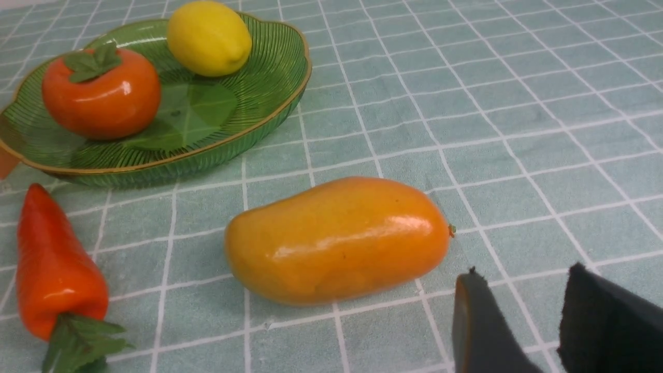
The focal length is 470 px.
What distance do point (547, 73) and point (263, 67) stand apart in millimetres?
258

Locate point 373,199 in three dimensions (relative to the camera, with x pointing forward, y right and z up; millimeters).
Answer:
(239, 16, -2)

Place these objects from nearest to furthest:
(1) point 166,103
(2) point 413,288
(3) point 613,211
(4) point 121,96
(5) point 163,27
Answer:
(2) point 413,288 → (3) point 613,211 → (4) point 121,96 → (1) point 166,103 → (5) point 163,27

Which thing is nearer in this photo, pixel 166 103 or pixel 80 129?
pixel 80 129

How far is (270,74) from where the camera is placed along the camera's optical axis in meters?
0.447

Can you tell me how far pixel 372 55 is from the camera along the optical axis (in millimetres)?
464

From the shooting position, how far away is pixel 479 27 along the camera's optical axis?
19.16 inches

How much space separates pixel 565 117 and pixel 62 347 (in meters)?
0.354

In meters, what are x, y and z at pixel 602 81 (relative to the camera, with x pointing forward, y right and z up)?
(0.390, 0.215, 0.094)

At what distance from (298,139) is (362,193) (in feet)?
0.474

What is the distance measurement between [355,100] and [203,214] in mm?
168

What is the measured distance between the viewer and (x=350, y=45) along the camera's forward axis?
485 millimetres

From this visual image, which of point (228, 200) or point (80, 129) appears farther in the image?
point (80, 129)

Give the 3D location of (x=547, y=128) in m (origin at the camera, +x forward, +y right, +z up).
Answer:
(0.350, 0.153, 0.049)

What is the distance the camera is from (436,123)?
36.8 cm

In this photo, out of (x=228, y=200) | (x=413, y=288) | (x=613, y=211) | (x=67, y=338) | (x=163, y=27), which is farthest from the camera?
(x=163, y=27)

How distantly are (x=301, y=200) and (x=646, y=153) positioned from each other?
241 millimetres

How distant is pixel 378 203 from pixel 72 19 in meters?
0.594

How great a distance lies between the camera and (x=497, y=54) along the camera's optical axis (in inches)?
17.38

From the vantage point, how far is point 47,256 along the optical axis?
249mm

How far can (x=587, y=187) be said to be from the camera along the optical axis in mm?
301

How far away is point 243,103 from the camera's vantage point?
419 mm

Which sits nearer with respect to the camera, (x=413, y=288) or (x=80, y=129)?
(x=413, y=288)
